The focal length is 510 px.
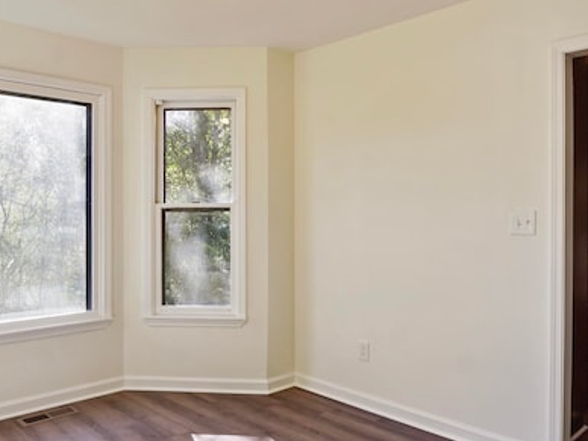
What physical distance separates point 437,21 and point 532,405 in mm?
2219

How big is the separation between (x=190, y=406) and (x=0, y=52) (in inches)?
102

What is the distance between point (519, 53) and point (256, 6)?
4.84ft

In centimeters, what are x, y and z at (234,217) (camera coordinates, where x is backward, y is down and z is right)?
(-377, -2, -45)

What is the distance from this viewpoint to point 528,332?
2.72 metres

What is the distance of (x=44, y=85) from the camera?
3358 millimetres

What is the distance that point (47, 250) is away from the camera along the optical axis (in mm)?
3467

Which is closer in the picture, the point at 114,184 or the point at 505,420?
the point at 505,420

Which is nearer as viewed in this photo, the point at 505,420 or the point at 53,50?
the point at 505,420

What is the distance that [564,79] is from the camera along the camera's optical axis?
260 cm

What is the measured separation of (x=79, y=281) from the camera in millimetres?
3618

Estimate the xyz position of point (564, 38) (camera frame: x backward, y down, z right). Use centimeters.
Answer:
(-259, -90, 135)

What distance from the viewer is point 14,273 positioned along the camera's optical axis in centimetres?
332

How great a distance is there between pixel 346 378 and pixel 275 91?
2.13 metres

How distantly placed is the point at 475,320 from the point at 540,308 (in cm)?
37

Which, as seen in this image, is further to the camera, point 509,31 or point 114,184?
point 114,184

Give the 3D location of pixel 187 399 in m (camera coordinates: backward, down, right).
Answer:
(-3.56, 1.26, -0.75)

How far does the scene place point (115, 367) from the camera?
147 inches

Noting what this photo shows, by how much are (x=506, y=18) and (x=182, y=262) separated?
8.68 ft

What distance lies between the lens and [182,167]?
3827mm

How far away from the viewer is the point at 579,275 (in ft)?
9.84
